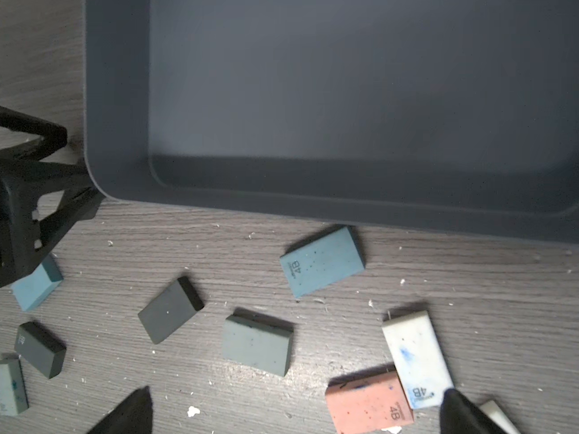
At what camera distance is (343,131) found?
0.17 metres

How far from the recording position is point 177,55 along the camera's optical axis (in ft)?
0.67

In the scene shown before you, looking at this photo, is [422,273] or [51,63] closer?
[422,273]

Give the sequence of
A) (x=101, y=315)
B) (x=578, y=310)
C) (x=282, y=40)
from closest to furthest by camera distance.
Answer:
1. (x=578, y=310)
2. (x=282, y=40)
3. (x=101, y=315)

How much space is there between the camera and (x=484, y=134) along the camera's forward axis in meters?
0.14

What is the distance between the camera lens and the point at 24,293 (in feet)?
0.84

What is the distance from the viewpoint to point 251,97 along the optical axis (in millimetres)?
187

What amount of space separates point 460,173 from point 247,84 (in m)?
0.13

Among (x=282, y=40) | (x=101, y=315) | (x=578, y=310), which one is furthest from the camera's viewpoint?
(x=101, y=315)

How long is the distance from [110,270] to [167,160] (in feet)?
0.32

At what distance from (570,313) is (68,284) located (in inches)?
13.32

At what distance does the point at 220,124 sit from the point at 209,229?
0.06 m

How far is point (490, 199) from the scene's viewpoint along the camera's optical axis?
0.471 feet

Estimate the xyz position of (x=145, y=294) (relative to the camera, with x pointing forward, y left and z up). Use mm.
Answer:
(228, 108, -55)

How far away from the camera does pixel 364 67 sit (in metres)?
0.16

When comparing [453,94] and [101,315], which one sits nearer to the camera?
[453,94]

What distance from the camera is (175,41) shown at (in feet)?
0.67

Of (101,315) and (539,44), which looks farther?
(101,315)

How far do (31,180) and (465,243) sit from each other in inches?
8.70

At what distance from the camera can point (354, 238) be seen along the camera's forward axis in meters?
0.17

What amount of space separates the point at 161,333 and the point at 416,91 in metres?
0.21

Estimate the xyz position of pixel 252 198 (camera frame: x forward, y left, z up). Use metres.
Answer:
(0.182, 0.022, 0.010)

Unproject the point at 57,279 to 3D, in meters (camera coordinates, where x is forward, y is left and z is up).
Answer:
(0.249, 0.187, -0.047)
